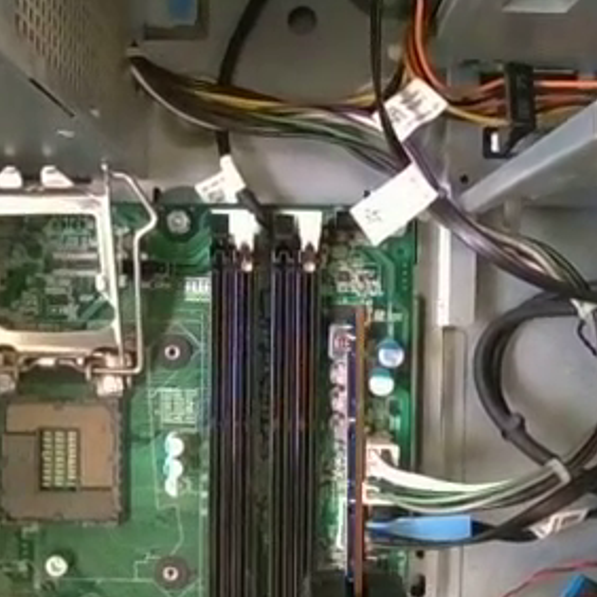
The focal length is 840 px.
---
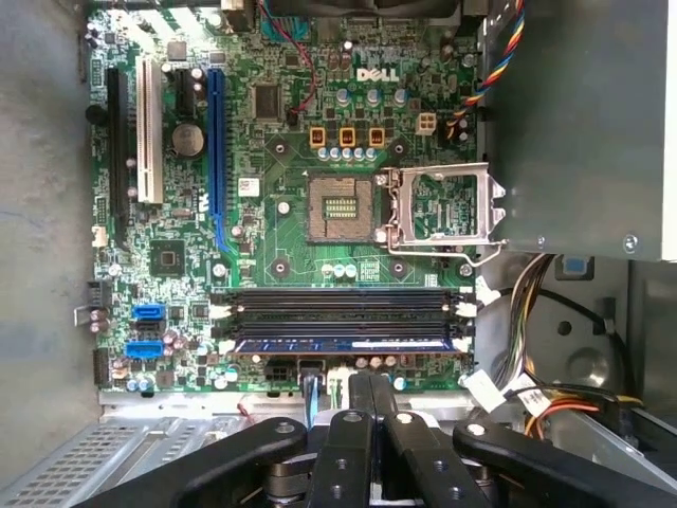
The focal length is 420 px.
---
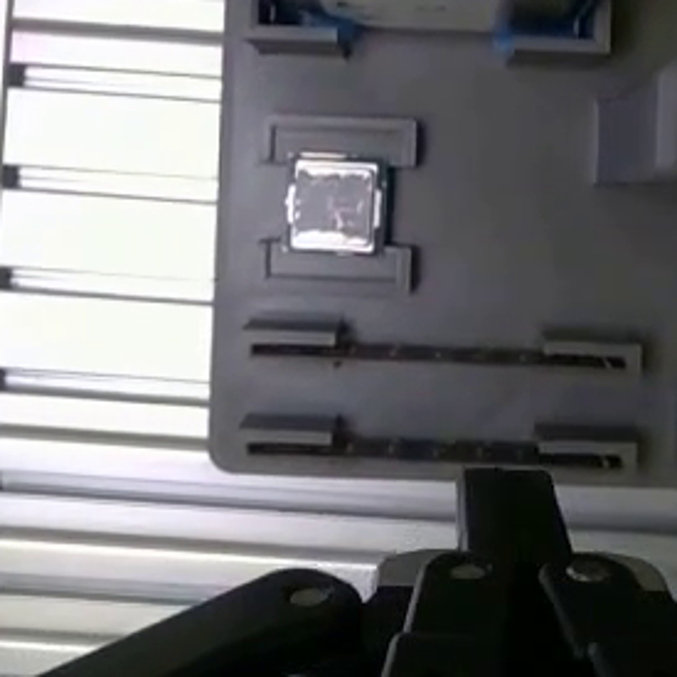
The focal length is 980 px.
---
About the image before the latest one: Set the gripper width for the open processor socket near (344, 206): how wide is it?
It's about 1.6 inches across.

